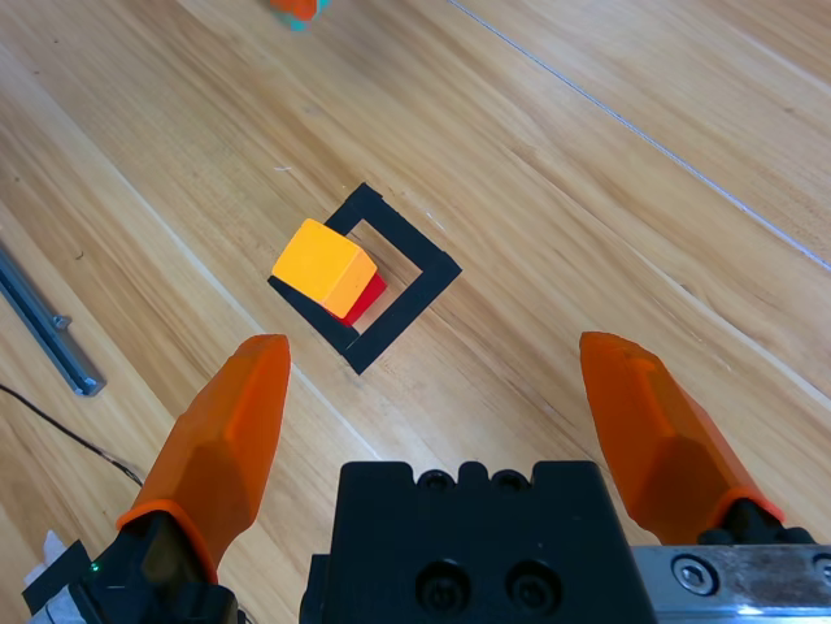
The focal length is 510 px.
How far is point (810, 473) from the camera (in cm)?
29.5
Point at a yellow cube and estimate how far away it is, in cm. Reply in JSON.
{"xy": [321, 263], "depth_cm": 28.4}
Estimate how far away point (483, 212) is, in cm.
35.9
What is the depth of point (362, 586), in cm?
6.5
